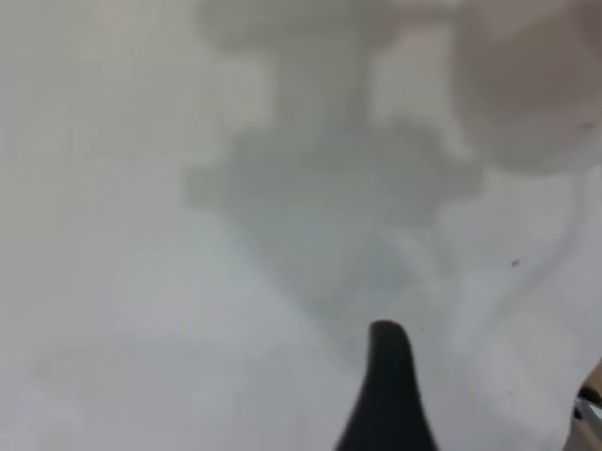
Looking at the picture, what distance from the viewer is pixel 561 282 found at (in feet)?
1.11

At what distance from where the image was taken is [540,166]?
315 mm

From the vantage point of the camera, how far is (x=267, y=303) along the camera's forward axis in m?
0.34

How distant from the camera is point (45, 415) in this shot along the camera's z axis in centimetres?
36.1

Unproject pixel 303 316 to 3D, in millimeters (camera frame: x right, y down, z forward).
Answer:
(-2, 50, 342)

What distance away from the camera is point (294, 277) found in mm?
333

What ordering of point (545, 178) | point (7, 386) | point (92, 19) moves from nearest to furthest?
point (92, 19), point (545, 178), point (7, 386)

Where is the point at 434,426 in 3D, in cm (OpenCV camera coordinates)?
(8.1, 12.4, 37.1)

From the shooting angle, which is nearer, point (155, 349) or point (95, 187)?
point (95, 187)

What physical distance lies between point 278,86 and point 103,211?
11.7cm

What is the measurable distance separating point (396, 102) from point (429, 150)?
0.104ft

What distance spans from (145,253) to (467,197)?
0.600 ft

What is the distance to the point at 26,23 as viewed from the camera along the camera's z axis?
0.28 metres

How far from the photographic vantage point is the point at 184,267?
1.080 feet

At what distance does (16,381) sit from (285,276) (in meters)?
0.18

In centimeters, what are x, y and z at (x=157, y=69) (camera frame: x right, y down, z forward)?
(-7.5, -8.2, 29.2)

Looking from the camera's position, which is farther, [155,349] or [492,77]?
[155,349]

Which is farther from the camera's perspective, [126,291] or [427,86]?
[126,291]

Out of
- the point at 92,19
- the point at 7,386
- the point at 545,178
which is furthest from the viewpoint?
the point at 7,386

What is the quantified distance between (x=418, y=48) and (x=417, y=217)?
0.09 meters

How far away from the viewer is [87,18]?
0.929 ft

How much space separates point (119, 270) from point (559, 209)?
9.81 inches

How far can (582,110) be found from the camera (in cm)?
30.6
